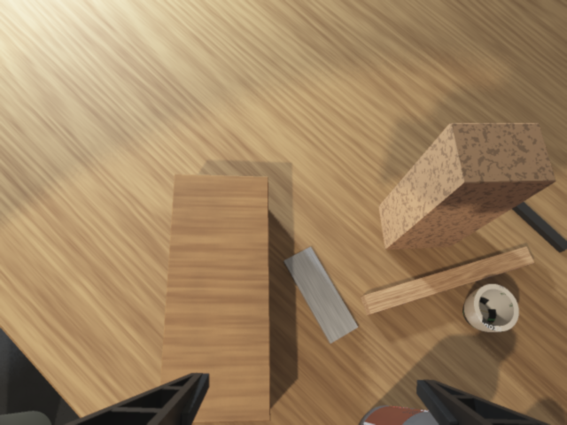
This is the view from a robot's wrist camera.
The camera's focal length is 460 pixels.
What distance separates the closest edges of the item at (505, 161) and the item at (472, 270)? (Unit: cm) 2.4
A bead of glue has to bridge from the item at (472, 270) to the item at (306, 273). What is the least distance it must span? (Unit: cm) 1.6
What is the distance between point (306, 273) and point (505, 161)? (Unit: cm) 21.9
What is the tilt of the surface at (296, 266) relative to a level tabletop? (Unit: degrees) 0
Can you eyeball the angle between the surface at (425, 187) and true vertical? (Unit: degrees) 0
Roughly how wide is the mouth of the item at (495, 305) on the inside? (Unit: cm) 3.6
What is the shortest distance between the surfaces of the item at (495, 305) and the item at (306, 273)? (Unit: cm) 11.1
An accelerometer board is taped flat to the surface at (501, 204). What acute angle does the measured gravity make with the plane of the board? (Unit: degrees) 0
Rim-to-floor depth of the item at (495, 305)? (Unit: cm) 3.6
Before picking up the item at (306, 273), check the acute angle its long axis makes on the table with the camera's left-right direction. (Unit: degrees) 61
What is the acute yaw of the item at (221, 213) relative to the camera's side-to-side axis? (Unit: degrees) 89
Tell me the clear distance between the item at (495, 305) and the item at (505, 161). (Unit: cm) 5.2
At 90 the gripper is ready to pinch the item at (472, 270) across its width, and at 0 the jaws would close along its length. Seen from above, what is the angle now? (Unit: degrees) 19
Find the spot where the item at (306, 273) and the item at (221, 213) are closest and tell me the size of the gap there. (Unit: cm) 2.1
